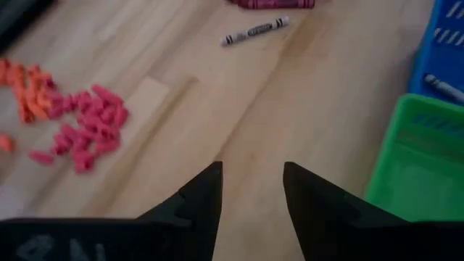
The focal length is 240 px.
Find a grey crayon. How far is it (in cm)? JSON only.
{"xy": [279, 22], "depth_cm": 27.6}
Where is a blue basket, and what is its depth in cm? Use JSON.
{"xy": [440, 55], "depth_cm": 22.2}
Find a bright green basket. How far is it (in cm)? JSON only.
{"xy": [416, 185], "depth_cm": 19.0}
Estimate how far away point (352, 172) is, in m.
0.205
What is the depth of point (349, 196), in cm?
7.2
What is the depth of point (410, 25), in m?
0.246
